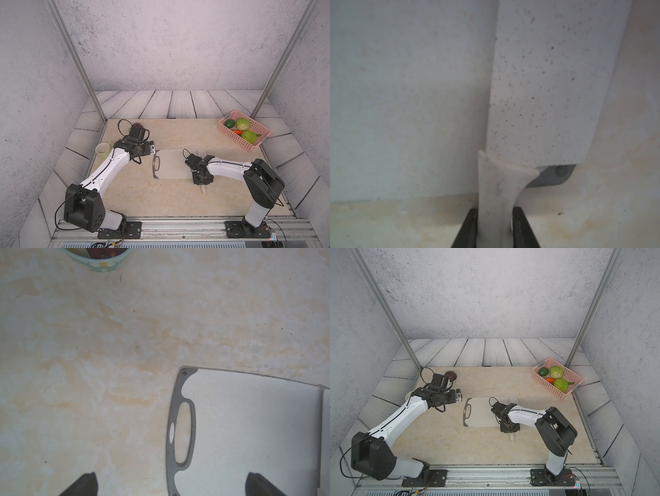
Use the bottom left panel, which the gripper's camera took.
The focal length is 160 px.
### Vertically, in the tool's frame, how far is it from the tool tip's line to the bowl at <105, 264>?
up: 0.123 m

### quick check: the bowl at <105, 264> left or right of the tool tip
left

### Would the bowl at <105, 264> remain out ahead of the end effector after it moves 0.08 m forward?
yep

